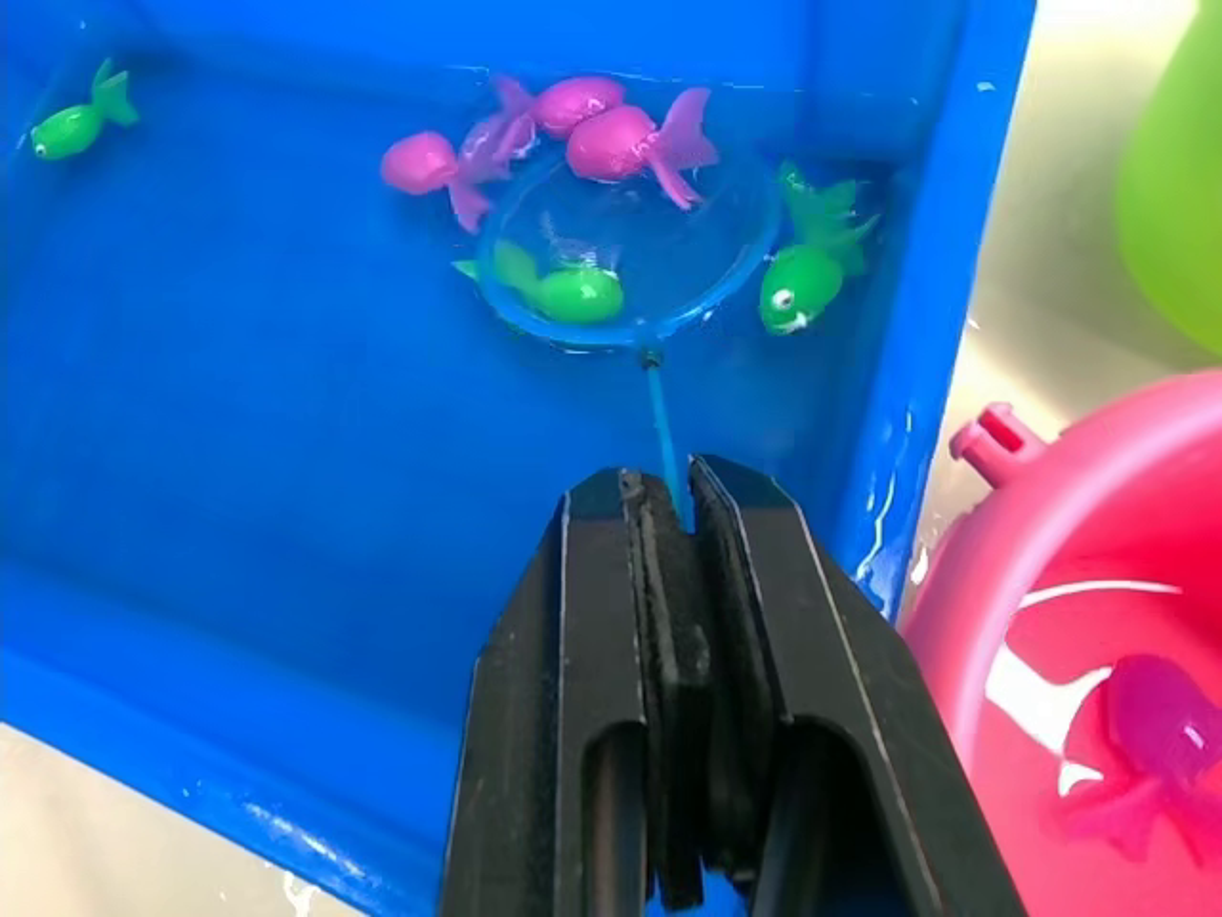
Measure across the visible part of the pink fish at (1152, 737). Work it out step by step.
Actual size ≈ 3.9 cm
Edges: (1139, 858), (1162, 658)
Size in pixels = sqrt((1162 - 1139)^2 + (858 - 658)^2) = 201 px
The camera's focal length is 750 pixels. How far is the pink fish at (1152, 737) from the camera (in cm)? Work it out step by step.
Depth = focal length * actual size / size in pixels = 750 * 3.9 / 201 = 14.6 cm
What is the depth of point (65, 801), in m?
0.185
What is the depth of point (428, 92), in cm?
21.9
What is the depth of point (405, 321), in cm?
19.9
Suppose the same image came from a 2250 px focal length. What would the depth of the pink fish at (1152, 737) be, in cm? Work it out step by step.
Depth = focal length * actual size / size in pixels = 2250 * 3.9 / 201 = 43.7 cm
